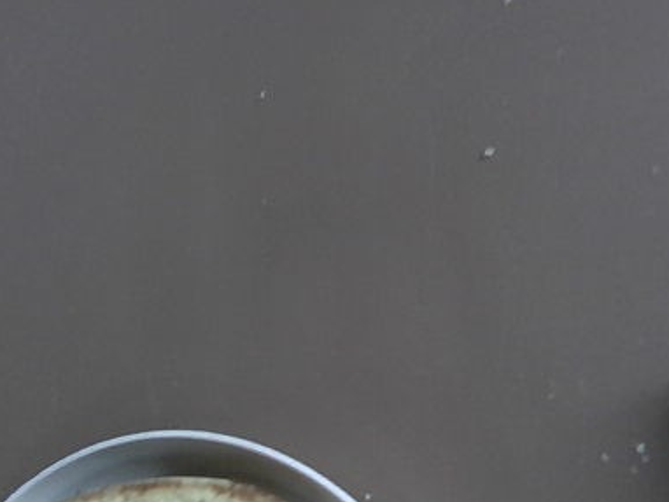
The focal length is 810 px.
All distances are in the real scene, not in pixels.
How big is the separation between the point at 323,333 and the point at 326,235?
3.5 centimetres

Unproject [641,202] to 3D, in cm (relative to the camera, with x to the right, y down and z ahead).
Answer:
(9.3, -1.5, 24.6)

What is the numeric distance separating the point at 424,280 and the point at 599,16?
0.10 metres

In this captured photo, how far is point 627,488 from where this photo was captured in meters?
0.23

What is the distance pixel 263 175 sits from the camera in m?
0.30

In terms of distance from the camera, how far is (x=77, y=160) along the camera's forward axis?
1.092 ft

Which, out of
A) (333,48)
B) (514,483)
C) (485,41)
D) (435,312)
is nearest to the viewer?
(514,483)

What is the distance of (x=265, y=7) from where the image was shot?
0.32 meters

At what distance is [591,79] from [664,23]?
0.03 meters

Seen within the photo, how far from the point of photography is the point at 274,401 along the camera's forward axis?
27.2 centimetres

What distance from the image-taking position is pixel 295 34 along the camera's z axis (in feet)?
1.02

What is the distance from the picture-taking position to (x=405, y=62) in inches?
11.40

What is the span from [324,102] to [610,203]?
108mm

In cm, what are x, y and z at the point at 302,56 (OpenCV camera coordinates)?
(-1.2, -7.3, 30.6)

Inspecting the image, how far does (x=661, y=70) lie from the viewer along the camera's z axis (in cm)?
25.5

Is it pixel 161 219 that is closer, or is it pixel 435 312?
pixel 435 312

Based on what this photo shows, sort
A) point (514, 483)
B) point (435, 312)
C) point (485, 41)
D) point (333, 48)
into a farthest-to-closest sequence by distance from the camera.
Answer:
point (333, 48)
point (485, 41)
point (435, 312)
point (514, 483)

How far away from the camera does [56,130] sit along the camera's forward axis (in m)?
0.34

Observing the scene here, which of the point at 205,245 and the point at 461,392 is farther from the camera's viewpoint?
the point at 205,245

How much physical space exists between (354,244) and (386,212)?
15 mm

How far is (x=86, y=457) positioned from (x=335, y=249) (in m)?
0.11

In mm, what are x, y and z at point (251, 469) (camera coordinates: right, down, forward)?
(-25, 67, 244)

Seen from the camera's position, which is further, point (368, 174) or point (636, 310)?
point (368, 174)
